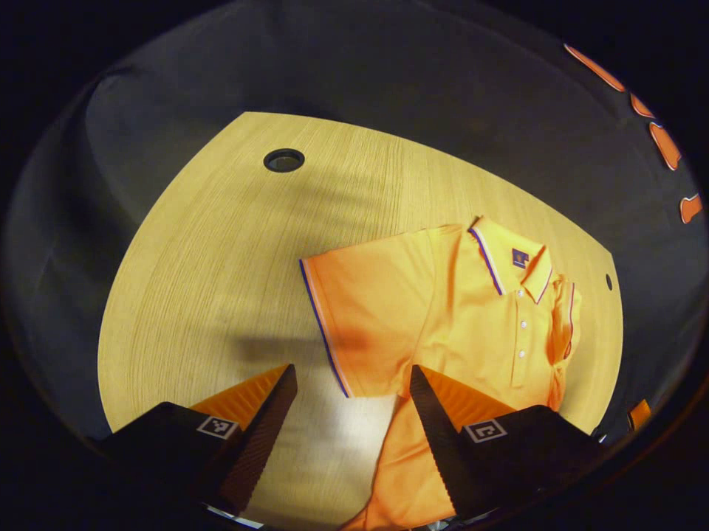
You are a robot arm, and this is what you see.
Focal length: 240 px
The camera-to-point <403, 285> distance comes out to 239 millimeters.
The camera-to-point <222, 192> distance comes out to 247 millimeters.
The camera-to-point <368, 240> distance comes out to 257 millimeters.
